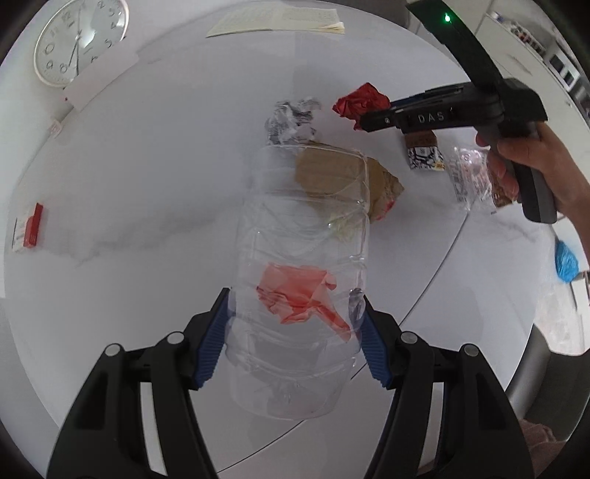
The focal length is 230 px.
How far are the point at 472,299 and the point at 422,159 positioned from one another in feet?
0.574

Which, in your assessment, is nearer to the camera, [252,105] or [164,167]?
[164,167]

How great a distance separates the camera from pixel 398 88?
27.3 cm

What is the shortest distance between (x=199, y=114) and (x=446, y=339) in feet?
1.321

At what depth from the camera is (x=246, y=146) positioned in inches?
9.34

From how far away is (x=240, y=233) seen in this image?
211 mm

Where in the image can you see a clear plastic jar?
(302, 265)

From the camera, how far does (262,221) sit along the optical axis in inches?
5.26

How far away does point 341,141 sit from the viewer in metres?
0.239

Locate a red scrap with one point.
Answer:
(298, 290)

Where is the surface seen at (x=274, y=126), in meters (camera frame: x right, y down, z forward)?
(-0.016, -0.114, 0.209)

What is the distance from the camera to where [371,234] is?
21.1 cm

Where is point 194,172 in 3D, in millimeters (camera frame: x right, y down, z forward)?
(-108, -75, 229)

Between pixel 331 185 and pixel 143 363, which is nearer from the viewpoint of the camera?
pixel 143 363

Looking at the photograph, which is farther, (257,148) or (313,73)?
(313,73)

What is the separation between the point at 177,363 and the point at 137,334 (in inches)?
7.20

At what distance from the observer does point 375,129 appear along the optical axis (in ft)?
0.618

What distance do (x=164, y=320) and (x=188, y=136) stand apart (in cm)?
21.7

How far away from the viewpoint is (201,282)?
0.199 m
